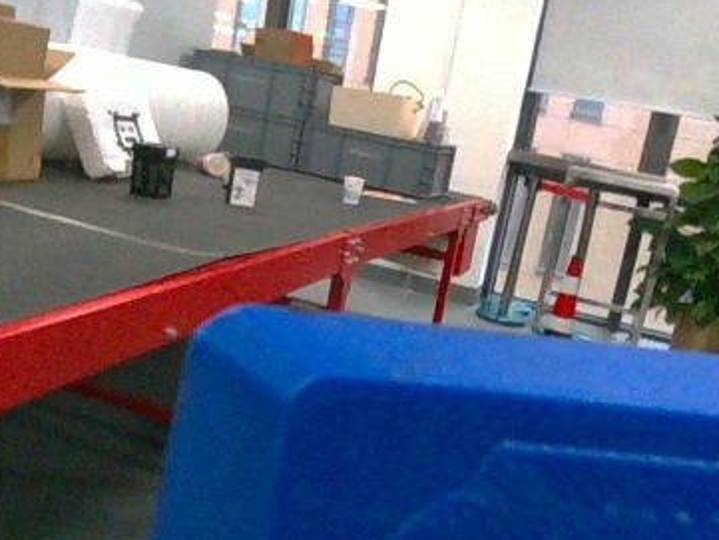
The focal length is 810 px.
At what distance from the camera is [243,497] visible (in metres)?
0.073

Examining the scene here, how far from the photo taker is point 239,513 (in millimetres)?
73

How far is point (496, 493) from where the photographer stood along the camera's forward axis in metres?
0.070

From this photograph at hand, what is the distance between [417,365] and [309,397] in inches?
0.44

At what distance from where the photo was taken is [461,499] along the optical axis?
70mm

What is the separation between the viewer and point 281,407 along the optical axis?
0.227 ft

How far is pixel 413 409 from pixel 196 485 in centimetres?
2.6

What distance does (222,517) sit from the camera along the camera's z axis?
76mm

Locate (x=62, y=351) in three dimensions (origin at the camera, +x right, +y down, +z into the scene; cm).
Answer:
(-40.0, 11.1, 108.4)

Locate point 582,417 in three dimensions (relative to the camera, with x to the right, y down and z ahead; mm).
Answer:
(20, 13, 72)

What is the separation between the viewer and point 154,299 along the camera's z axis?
1281mm

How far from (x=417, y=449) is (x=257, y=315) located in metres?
0.026

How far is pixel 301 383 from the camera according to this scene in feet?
0.227

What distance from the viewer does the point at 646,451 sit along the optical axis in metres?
0.072

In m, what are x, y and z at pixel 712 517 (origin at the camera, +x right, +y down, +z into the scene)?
(0.032, 0.022, 0.071)
